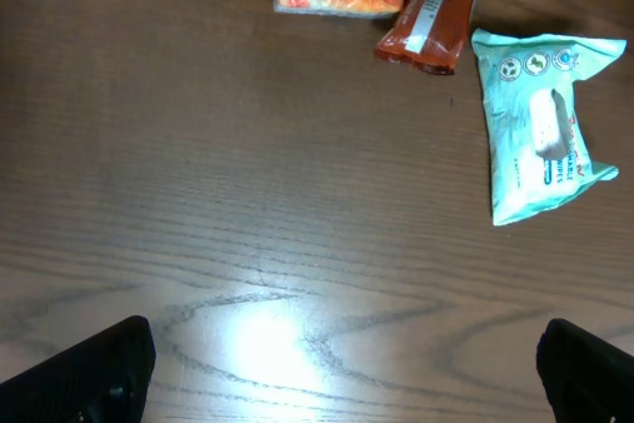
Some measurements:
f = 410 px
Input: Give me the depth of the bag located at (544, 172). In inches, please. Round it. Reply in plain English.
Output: About 10 inches from the camera.
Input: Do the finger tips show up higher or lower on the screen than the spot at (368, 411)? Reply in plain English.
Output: The finger tips are higher in the photo.
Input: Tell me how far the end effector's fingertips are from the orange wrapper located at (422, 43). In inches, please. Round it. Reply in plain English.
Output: 7 inches from the fingertips.
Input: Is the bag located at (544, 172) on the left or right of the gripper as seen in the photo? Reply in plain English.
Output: The bag located at (544, 172)? right.
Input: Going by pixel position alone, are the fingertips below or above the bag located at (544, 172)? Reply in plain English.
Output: The fingertips appear below the bag located at (544, 172) in the photo.
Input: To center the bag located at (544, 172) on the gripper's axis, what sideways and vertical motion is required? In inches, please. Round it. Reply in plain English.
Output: Move the gripper 5 inches right and 1 inch down.
